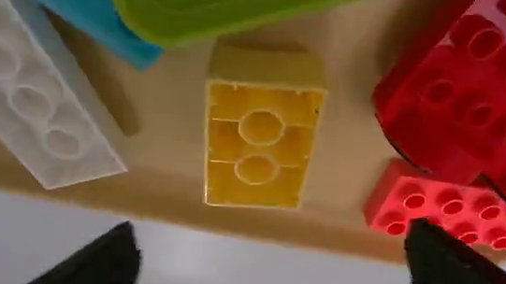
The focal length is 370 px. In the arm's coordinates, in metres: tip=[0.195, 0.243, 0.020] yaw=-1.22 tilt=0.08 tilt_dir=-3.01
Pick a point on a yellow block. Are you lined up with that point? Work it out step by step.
Yellow block: at (258, 146)
Spot straight below the gripper: (274, 181)
Error right in the image ≈ -0.004 m
Error up in the image ≈ 0.013 m
Image right, in the arm's axes = (cos(yaw), sin(yaw)) = (cos(-1.22), sin(-1.22)) = (0.344, -0.939)
Image up, in the arm's axes = (-sin(yaw), cos(yaw)) = (0.939, 0.344)
Move = error right * image right + error up * image up = -0.004 * (0.344, -0.939) + 0.013 * (0.939, 0.344) = (0.011, 0.008) m
Goal = tip + move = (0.195, 0.243) + (0.011, 0.008) = (0.206, 0.251) m
Length of the move = sqrt(0.011^2 + 0.008^2) = 0.014 m
Lined up (within 0.02 m)? 0.014 < 0.02, so yes
